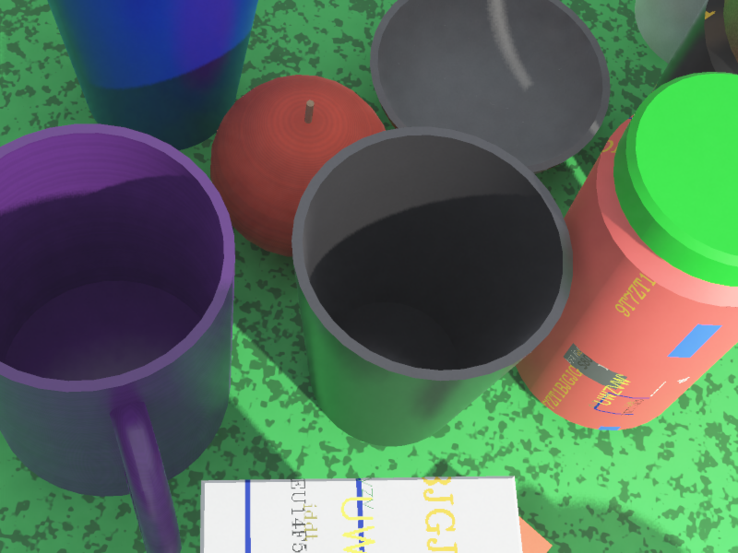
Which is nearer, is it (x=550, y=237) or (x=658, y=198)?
(x=658, y=198)

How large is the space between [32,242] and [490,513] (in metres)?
0.192

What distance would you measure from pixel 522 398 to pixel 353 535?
0.190m

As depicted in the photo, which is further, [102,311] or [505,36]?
[505,36]

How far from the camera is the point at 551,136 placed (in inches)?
18.00

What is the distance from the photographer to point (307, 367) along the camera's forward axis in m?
0.412

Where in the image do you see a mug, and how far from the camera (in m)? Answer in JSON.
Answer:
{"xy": [109, 307], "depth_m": 0.409}

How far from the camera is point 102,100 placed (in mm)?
415

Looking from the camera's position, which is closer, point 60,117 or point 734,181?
point 734,181

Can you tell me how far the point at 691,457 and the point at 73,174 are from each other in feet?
0.775

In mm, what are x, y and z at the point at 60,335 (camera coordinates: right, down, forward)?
(-108, 20, 402)

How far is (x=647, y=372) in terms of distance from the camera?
0.359m

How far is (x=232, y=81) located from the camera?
0.423 metres

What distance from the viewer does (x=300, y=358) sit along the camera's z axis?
0.413m

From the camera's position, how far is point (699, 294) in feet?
1.023

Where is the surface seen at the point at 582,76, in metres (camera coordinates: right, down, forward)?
(0.085, -0.080, 0.460)

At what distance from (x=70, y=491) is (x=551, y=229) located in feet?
0.591

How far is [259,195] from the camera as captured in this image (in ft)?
1.265
